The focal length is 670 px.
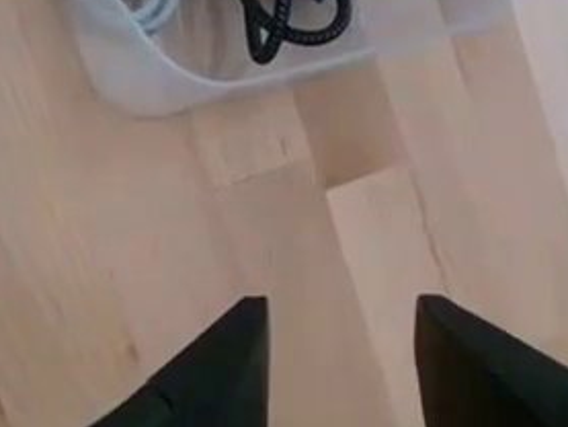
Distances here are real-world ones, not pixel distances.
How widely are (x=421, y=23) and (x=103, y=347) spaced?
0.647 ft

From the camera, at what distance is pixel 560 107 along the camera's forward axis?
34.2 centimetres

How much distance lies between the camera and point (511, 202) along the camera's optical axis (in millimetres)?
322

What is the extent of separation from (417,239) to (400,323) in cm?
3.8

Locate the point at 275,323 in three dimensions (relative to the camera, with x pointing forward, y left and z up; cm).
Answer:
(26.1, 0.3, -4.3)

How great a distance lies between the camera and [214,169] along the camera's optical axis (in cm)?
25.3

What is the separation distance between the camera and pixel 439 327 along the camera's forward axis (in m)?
0.097

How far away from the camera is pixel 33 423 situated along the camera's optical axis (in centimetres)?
21.9

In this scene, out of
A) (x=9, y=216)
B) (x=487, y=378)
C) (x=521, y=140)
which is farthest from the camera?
(x=521, y=140)

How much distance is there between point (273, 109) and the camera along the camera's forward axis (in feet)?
0.875

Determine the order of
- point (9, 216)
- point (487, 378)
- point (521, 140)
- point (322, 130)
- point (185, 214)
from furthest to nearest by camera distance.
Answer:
point (521, 140) → point (322, 130) → point (185, 214) → point (9, 216) → point (487, 378)

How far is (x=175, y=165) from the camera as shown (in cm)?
24.6

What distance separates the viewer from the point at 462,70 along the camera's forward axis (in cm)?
31.3

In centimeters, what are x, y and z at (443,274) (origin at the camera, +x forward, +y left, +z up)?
(30.1, -7.2, -2.7)

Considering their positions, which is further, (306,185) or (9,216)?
(306,185)

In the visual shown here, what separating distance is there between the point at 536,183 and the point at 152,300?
0.202m

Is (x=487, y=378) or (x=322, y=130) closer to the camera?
(x=487, y=378)

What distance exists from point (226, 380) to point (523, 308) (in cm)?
28.0

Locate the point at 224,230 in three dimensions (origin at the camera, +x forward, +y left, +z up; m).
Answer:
(0.254, 0.022, -0.007)

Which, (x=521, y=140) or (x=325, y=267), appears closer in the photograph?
(x=325, y=267)

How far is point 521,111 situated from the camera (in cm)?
33.0

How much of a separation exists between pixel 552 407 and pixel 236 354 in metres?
0.035
